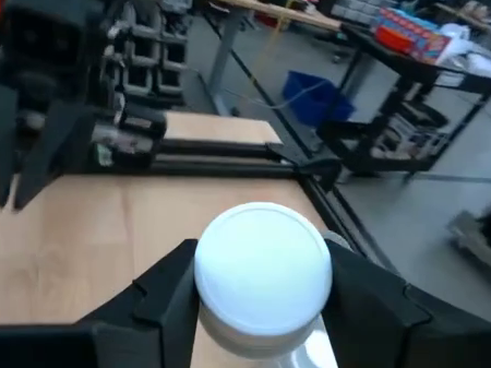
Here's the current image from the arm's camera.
<question>For a two-finger grasp, how wide is the white cap @ (261,251)? Reply in plain English.</question>
<answer>It measures about 0.033 metres.</answer>
<question>Report the depth value at the white cap @ (261,251). Reply in plain English.</question>
<answer>About 0.086 metres.</answer>
